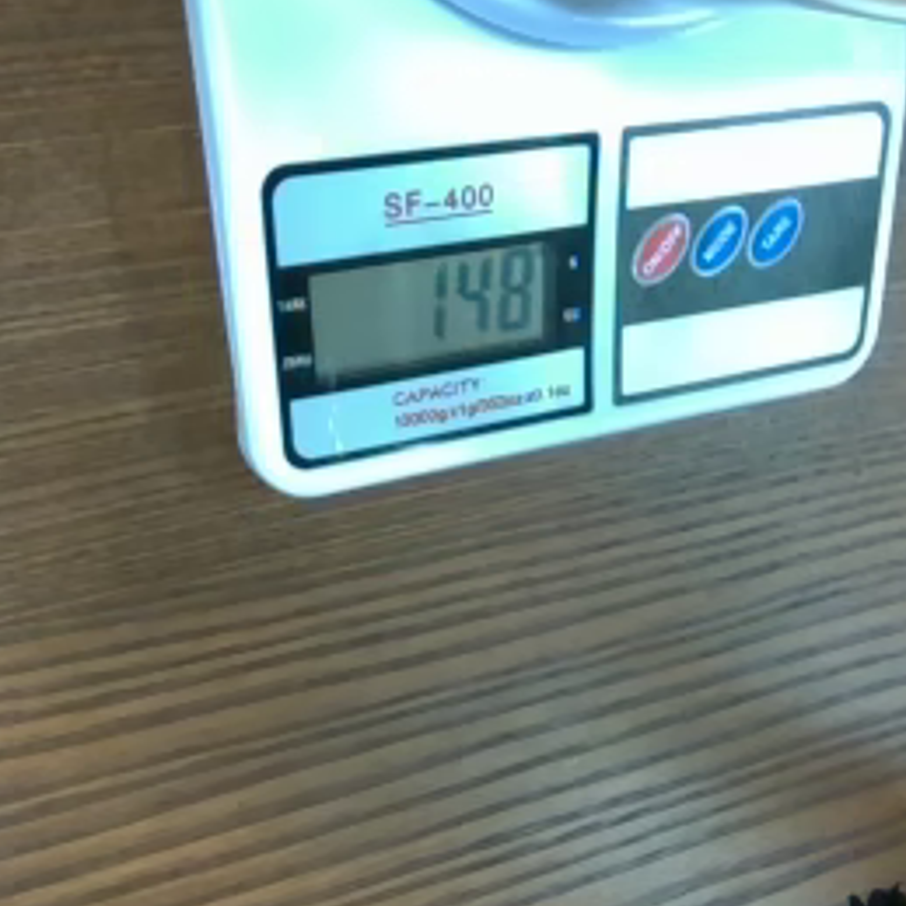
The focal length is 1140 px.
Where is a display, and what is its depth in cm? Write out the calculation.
Location: (407, 313)
Opposite edges: (423, 262), (438, 362)
Span in the image = √((438 - 423)² + (362 - 262)²) = 101 px
Physical span ≈ 1.9 cm
Depth = focal length · physical span / span in the image = 1140 · 1.9 / 101 = 21.4 cm
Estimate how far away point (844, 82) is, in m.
0.231
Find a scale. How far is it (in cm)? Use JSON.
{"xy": [554, 173], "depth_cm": 21.3}
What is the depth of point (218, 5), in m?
0.183
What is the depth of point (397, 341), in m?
0.213
